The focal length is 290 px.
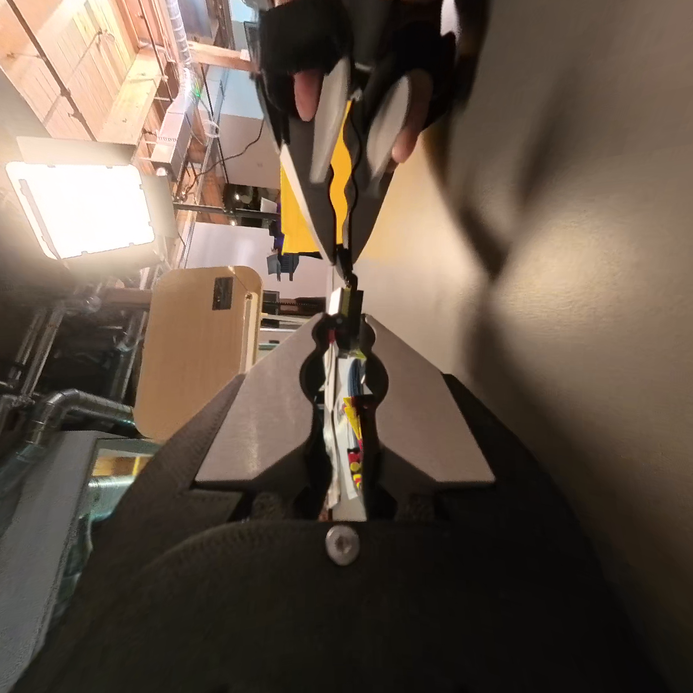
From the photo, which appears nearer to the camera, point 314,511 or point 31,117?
point 314,511

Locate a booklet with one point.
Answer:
[346, 423]

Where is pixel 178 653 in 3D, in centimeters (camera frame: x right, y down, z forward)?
(-2.3, 4.1, 3.9)

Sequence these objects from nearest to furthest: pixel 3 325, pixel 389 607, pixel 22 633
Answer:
pixel 389 607 < pixel 22 633 < pixel 3 325

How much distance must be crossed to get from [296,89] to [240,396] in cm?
14.2

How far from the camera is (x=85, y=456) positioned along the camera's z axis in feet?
7.911

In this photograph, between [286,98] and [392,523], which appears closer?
[392,523]

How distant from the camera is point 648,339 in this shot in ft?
0.188

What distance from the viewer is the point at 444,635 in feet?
0.134

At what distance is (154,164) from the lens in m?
4.197

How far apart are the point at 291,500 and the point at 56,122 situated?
16.121 feet

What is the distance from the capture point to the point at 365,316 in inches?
5.61

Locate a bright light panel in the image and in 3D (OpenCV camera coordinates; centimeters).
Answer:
(78,213), at (-67.4, -33.4, 73.2)

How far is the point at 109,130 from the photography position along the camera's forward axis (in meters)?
3.839

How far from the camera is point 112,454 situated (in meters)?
3.420

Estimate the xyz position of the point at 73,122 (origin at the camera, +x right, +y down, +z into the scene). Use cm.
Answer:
(-306.9, -251.3, 326.8)

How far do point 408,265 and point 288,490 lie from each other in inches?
6.30

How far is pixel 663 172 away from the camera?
0.056 m

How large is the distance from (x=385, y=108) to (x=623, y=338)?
0.140 meters
